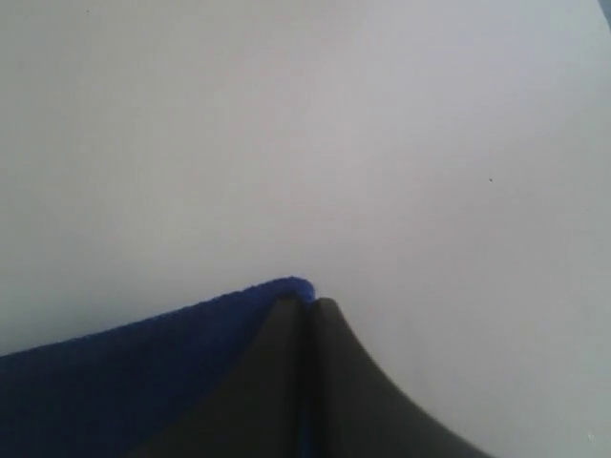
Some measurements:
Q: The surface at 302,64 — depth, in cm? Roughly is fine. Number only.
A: 23
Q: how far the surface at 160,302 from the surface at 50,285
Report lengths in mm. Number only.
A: 40
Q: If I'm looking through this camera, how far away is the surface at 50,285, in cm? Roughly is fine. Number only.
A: 17
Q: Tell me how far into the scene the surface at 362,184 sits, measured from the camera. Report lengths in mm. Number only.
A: 213
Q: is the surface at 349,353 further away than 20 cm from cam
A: no
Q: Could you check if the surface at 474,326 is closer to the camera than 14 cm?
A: no
